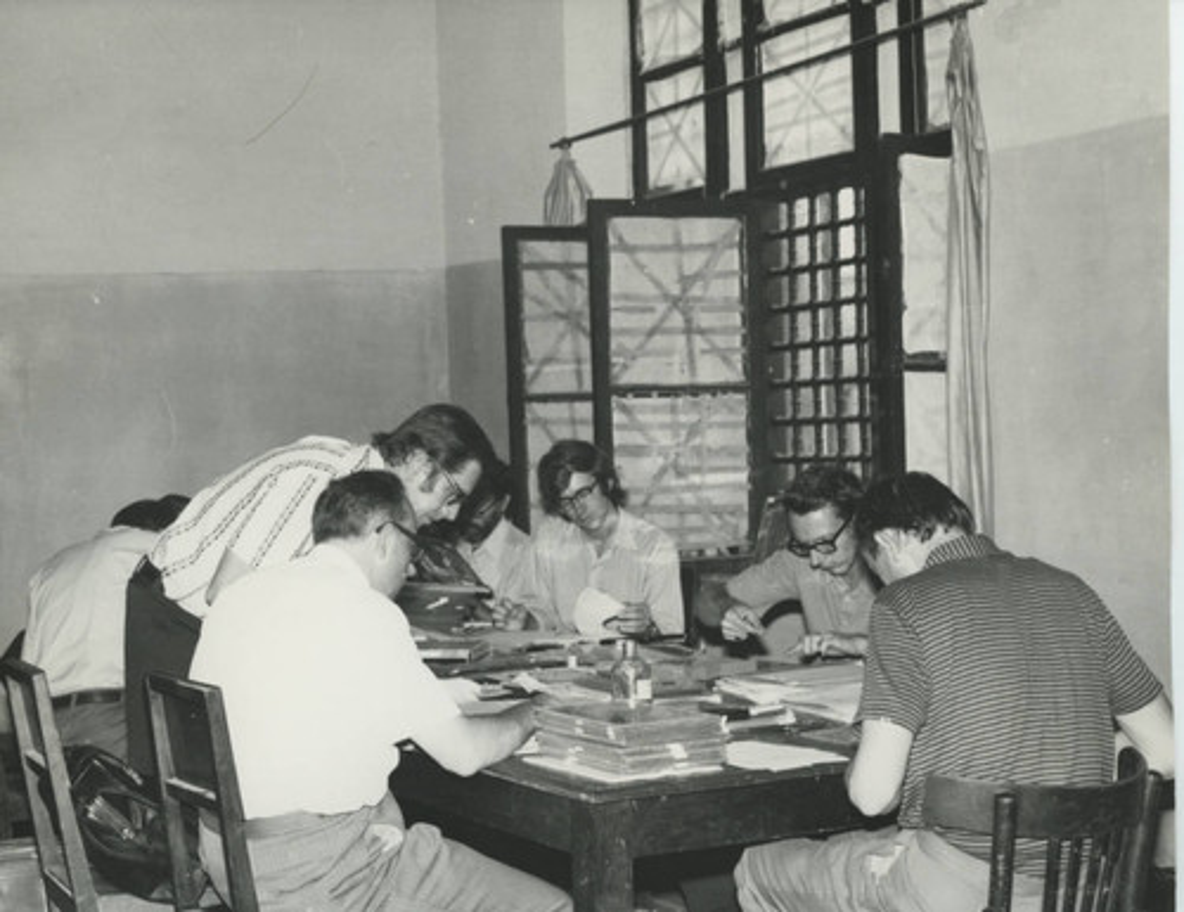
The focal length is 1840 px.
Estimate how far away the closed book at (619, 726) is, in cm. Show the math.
Edges: (537, 723), (724, 726)
Physical span ≈ 37.1 cm
Span in pixels = √((724 − 537)² + (726 − 723)²) = 187 px
Distance = focal length × physical span ÷ span in pixels = 1840 × 37.1 ÷ 187 = 365.0 cm
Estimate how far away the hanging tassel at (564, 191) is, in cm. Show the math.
Edges: (570, 149), (544, 225)
Physical span ≈ 38.8 cm
Span in pixels = √((570 − 544)² + (225 − 149)²) = 80 px
Distance = focal length × physical span ÷ span in pixels = 1840 × 38.8 ÷ 80 = 892.4 cm
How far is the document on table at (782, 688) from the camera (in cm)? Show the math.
Edges: (719, 690), (862, 690)
Physical span ≈ 34.6 cm
Span in pixels = 862 − 719 = 143 px
Distance = focal length × physical span ÷ span in pixels = 1840 × 34.6 ÷ 143 = 445.2 cm
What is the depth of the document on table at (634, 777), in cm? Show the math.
Edges: (521, 761), (722, 771)
Physical span ≈ 39.5 cm
Span in pixels = √((722 − 521)² + (771 − 761)²) = 201 px
Distance = focal length × physical span ÷ span in pixels = 1840 × 39.5 ÷ 201 = 361.6 cm
